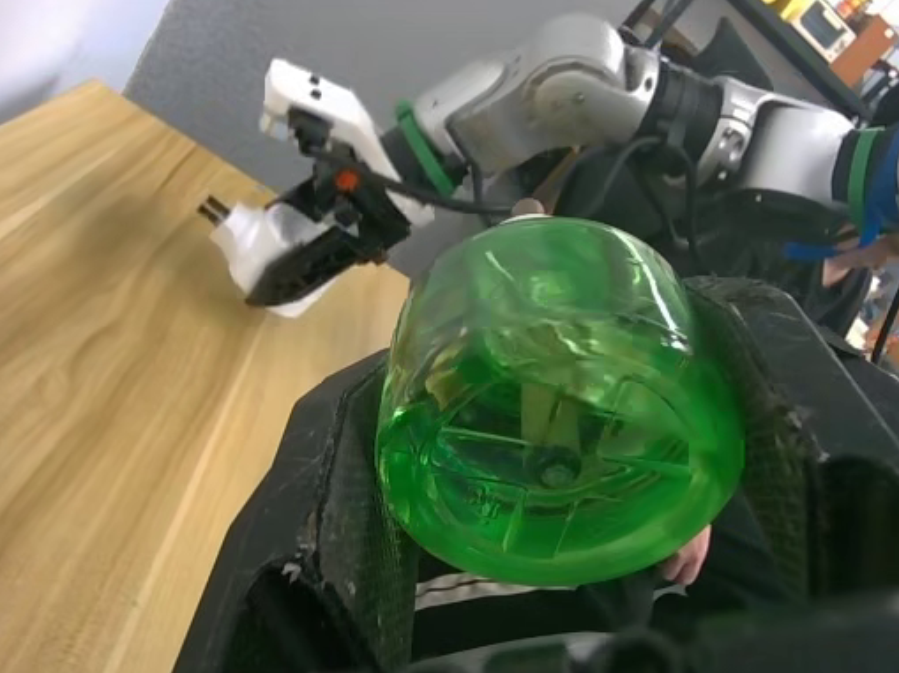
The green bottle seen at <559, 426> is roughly 3.9 cm across.
